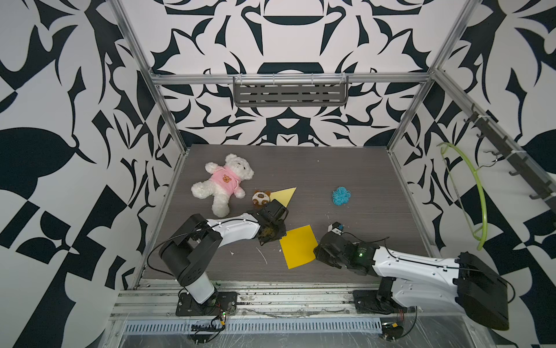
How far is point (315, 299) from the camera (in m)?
0.766
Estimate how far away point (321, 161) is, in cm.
119.7
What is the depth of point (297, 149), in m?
1.248
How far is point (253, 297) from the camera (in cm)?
76.8
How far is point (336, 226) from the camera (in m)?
0.796
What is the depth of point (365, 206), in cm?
100.1
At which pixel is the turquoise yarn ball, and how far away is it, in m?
(340, 196), 0.999 m
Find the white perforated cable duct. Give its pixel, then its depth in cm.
(274, 325), 71.7 cm
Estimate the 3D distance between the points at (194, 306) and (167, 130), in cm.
82.2
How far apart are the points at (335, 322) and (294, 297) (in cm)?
15.2
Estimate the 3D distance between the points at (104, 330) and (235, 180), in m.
0.661
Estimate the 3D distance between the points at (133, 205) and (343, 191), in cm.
88.4
